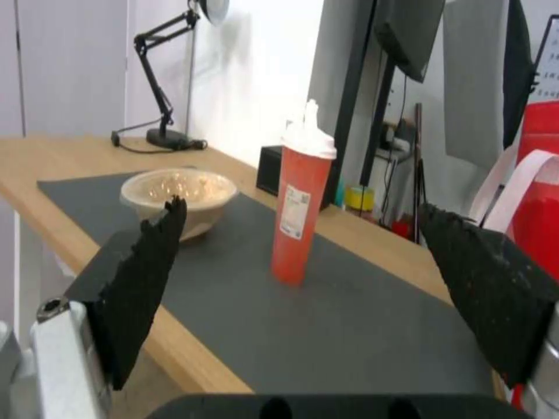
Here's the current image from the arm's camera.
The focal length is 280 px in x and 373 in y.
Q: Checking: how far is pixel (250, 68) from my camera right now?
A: 1008 mm
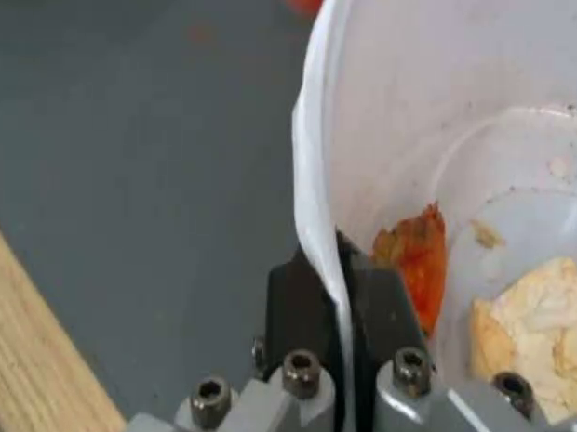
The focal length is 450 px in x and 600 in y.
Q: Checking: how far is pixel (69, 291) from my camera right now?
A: 199 mm
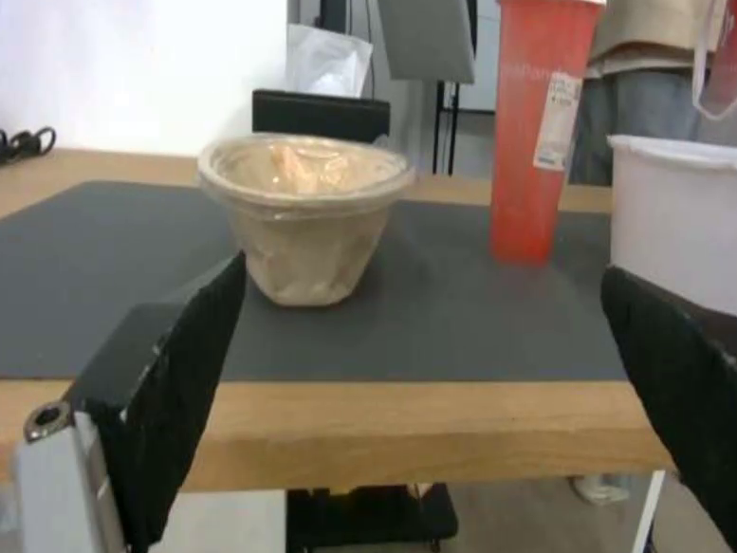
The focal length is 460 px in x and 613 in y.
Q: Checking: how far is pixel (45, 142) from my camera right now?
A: 751 mm
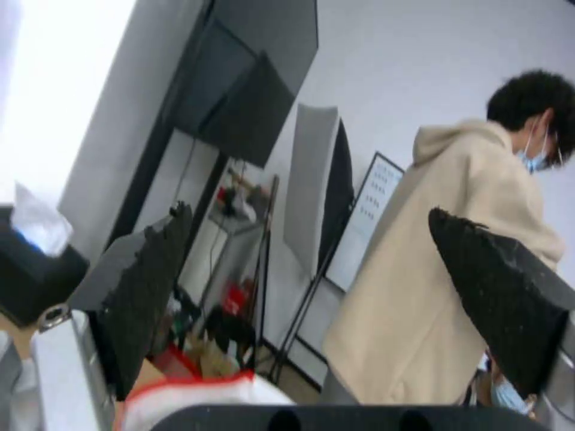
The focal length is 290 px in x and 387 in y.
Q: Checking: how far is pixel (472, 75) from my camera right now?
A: 2368 mm
